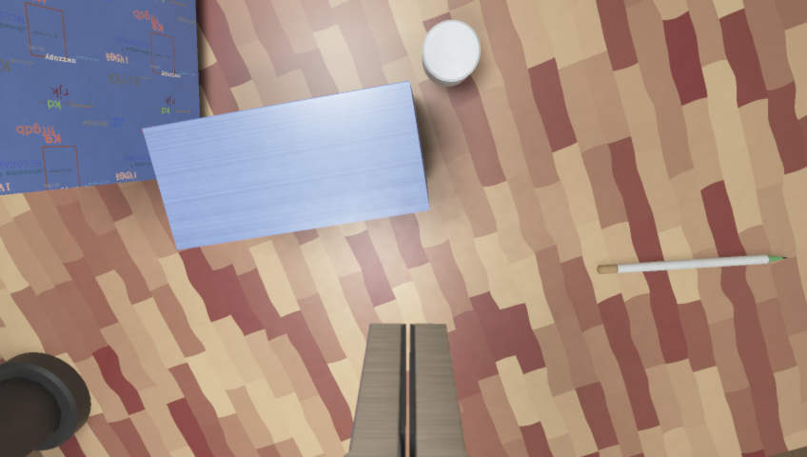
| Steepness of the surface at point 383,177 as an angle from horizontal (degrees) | 0 |
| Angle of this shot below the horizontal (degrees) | 77 |
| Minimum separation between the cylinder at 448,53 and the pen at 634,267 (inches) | 7 |
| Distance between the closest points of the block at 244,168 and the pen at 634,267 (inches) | 6 |
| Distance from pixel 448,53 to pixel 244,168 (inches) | 6 |
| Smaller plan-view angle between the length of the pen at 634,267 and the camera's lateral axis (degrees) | 5 |
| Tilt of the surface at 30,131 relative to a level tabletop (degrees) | 71 |
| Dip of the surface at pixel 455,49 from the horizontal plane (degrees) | 0 |
